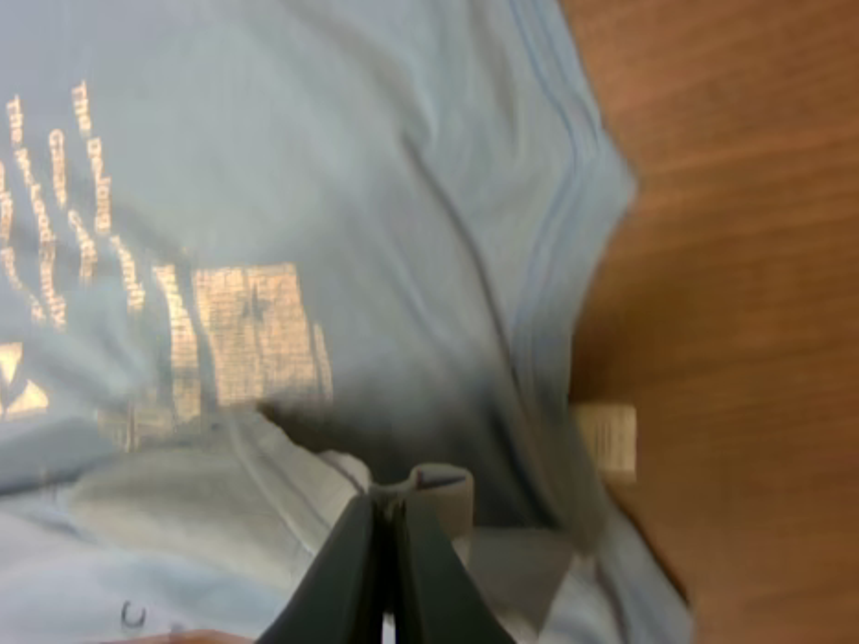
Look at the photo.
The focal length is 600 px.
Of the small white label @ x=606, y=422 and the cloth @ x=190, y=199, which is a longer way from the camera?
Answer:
the cloth
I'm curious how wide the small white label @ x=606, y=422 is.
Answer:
0.018 m
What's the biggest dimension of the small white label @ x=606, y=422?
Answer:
0.028 m
